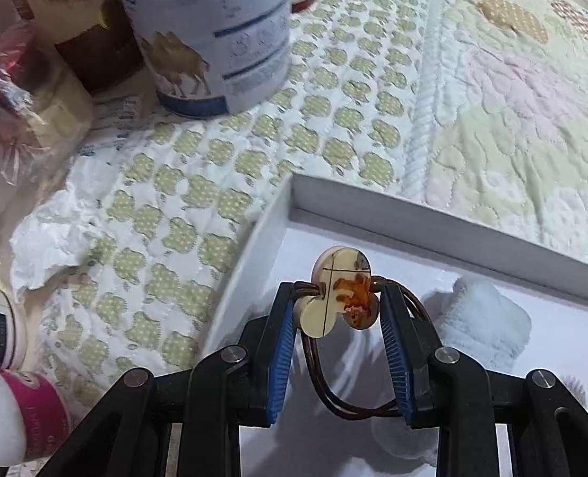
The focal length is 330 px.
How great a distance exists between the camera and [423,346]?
3.21 inches

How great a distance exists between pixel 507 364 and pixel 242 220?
0.468 feet

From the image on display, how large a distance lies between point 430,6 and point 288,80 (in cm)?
18.6

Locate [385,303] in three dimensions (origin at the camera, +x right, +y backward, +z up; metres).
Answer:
(0.031, -0.108, -0.023)

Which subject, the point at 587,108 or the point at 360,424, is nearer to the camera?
the point at 360,424

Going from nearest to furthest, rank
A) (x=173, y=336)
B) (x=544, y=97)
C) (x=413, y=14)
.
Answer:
(x=173, y=336) → (x=544, y=97) → (x=413, y=14)

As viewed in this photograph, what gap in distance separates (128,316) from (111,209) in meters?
0.063

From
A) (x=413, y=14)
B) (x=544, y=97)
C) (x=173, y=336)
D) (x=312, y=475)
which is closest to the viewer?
(x=312, y=475)

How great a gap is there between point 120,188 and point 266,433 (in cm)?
15.5

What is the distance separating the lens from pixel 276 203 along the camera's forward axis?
0.455ft

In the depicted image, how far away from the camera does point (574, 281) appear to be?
0.135m

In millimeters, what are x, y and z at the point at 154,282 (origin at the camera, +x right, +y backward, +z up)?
(-73, -158, -23)

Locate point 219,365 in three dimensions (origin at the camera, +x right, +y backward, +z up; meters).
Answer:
(-0.020, -0.078, -0.032)

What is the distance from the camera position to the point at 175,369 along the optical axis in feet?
0.471

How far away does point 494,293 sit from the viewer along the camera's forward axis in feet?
0.382

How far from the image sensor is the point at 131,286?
0.515ft

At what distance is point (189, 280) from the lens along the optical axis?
159 millimetres

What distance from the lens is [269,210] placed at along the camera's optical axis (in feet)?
0.437

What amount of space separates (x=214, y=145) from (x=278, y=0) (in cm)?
9.0

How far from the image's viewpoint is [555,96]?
0.206 metres

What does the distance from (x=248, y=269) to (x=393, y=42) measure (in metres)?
0.210

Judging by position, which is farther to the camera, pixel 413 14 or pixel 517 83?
pixel 413 14

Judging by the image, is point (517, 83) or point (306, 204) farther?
point (517, 83)
